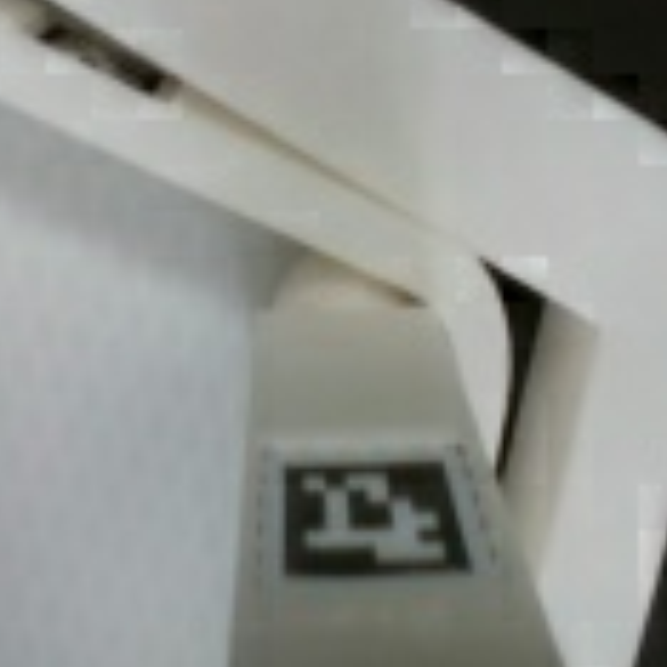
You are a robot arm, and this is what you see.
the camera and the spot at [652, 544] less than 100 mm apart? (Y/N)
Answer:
N
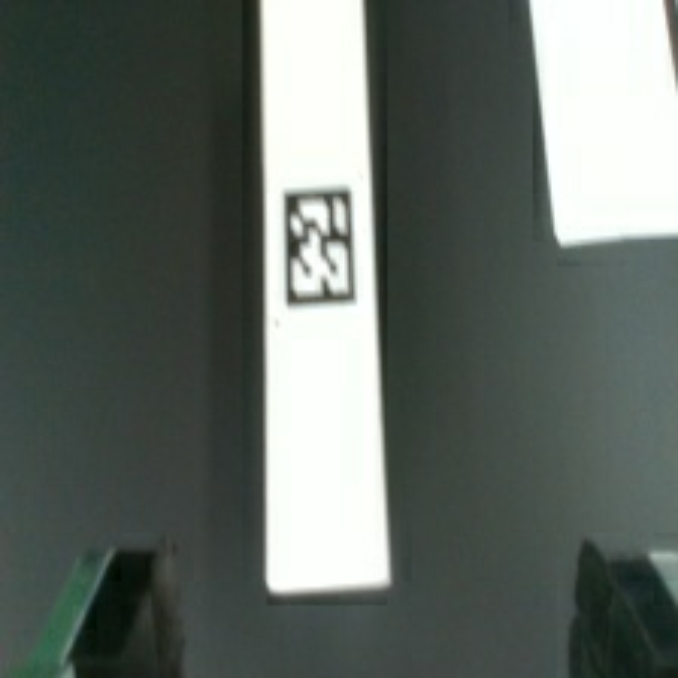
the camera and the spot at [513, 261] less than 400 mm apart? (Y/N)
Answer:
Y
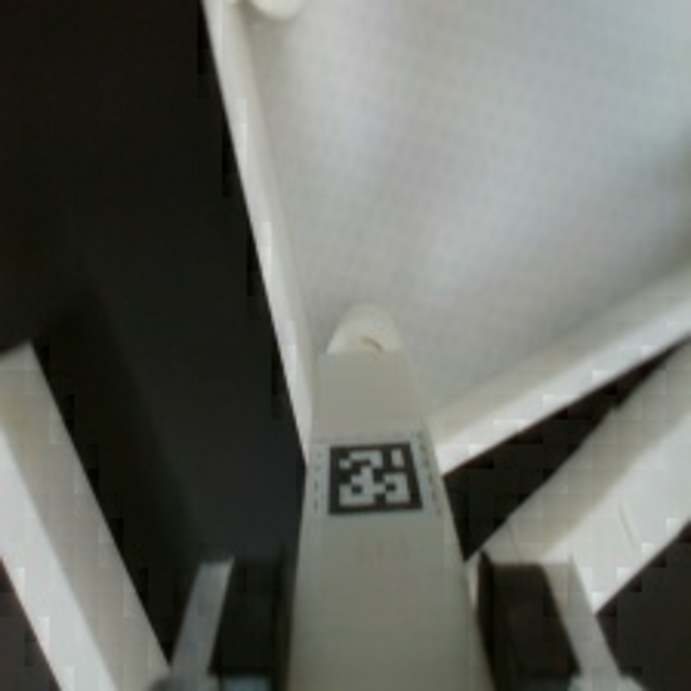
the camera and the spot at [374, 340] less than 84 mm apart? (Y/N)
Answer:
N
